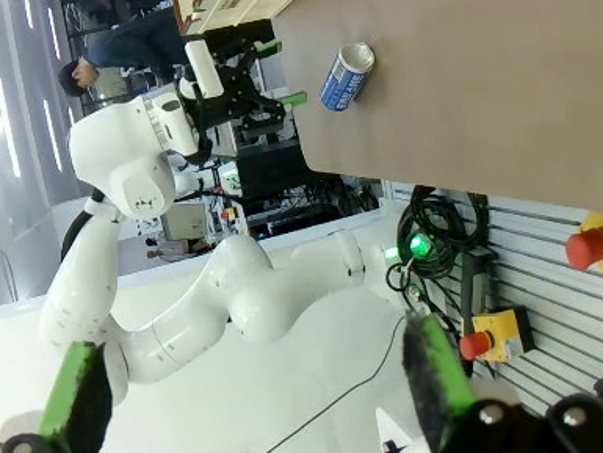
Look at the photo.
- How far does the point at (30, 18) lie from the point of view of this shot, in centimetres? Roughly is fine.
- 533 centimetres
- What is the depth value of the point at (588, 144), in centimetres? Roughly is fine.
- 43 centimetres
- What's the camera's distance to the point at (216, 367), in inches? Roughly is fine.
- 74 inches
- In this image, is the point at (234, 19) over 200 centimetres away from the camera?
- no
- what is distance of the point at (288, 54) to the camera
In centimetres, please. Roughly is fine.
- 114 centimetres
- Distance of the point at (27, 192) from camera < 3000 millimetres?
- no
